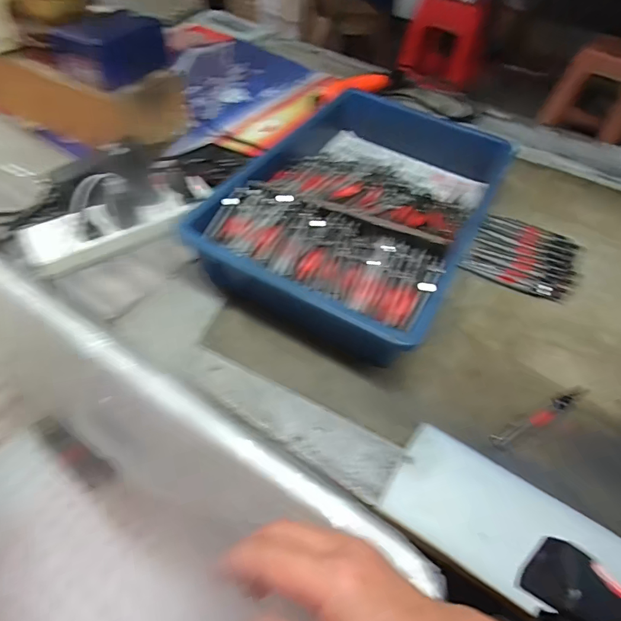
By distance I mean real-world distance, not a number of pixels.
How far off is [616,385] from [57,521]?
644 millimetres

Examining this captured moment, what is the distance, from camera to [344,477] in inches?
14.24

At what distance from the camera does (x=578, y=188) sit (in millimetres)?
677

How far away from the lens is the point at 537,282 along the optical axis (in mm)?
520

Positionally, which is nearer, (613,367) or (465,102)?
(613,367)

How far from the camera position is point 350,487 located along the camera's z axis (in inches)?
14.05

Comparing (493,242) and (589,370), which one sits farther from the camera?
(493,242)

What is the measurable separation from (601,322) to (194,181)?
554 millimetres

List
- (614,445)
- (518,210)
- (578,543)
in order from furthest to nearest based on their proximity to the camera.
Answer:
(518,210), (614,445), (578,543)

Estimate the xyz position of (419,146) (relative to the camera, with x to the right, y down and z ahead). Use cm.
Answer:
(18.1, -27.2, 66.7)

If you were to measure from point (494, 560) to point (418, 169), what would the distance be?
55.8 cm

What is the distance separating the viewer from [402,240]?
17.25 inches

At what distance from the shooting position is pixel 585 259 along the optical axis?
551 millimetres

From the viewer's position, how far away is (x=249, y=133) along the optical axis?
2.329 ft

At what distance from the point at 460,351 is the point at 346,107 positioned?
0.439m

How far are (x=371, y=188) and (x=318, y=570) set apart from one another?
17.26 inches

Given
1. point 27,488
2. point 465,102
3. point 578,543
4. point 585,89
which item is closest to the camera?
point 578,543

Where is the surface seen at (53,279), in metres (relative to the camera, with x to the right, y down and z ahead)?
(-0.294, -0.036, 0.462)

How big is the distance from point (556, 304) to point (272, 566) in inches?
18.73

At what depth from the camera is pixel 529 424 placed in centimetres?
40.0

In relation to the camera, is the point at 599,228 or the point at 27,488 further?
the point at 599,228

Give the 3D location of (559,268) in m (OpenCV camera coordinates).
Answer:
(0.328, -0.055, 0.533)

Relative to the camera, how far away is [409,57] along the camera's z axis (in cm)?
199.1
